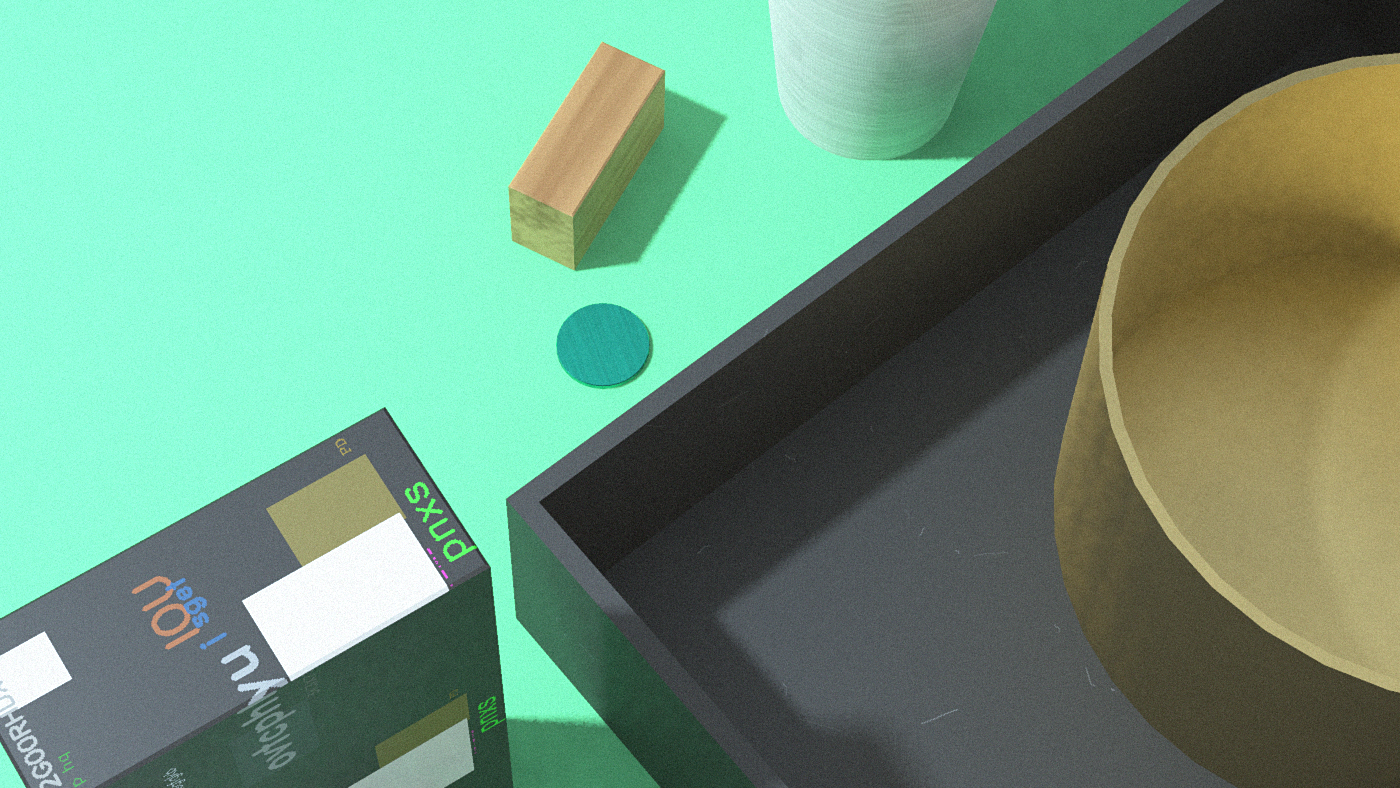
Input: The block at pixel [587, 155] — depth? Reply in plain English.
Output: 76.1 centimeters, roughly.
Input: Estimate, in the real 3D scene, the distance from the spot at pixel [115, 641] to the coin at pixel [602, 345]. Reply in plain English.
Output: roughly 25.1 centimeters
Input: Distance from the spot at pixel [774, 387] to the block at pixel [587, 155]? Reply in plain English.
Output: roughly 8.8 centimeters
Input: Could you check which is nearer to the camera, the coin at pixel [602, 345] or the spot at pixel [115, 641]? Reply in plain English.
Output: Going with the spot at pixel [115, 641].
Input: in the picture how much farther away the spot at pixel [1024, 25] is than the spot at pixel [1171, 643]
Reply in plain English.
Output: Around 14.1 centimeters deeper.
